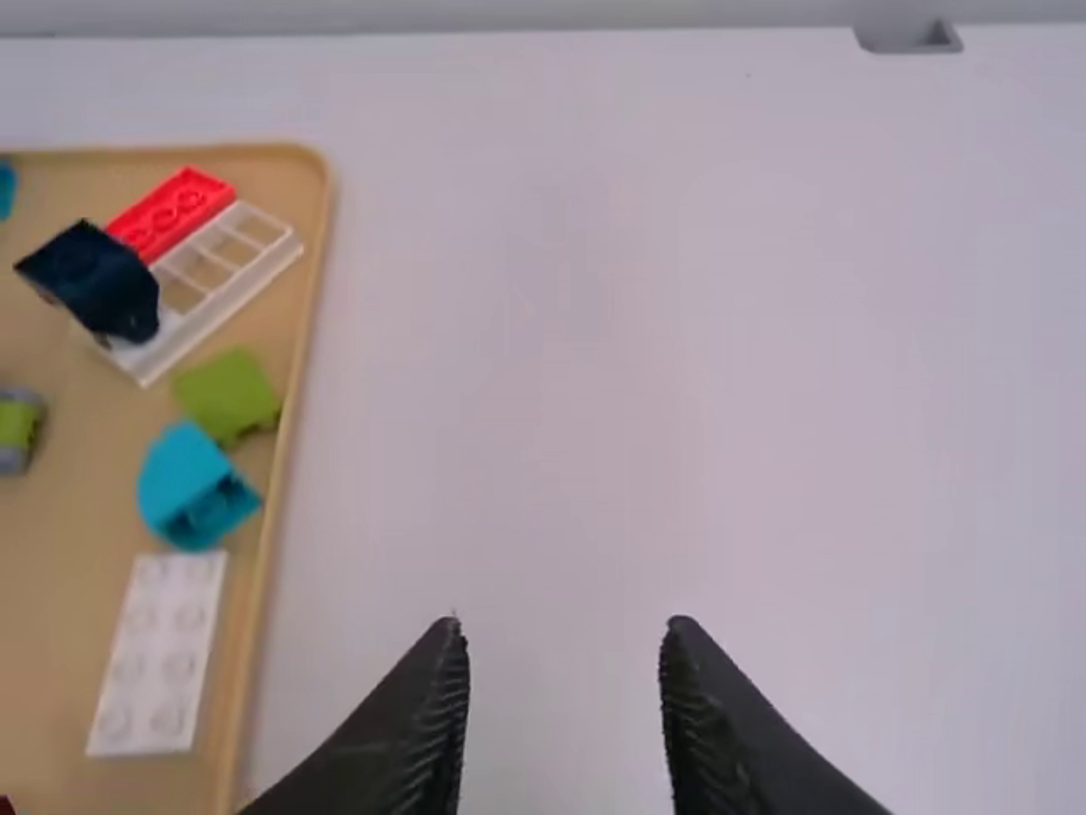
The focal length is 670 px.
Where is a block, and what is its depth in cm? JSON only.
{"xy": [228, 398], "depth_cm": 25.2}
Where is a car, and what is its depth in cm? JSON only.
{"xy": [21, 406], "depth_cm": 25.3}
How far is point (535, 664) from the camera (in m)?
0.224
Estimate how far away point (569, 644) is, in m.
0.228
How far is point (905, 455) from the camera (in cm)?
26.6
